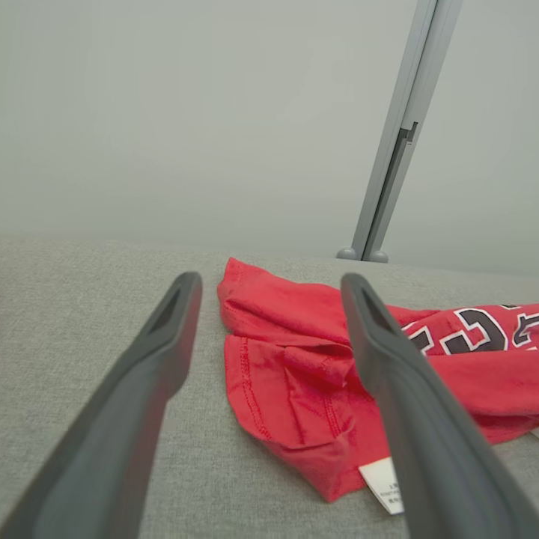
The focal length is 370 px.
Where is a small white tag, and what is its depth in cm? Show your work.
Position in the image: (378, 472)
Edges: (374, 462), (390, 513)
Span in the image = √((390 − 374)² + (513 − 462)²) = 53 px
True span ≈ 2.8 cm
Distance = focal length × true span / span in the image = 370 × 2.8 / 53 = 19.5 cm
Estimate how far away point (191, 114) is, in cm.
63.0
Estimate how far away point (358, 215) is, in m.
0.734
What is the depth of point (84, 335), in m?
0.275
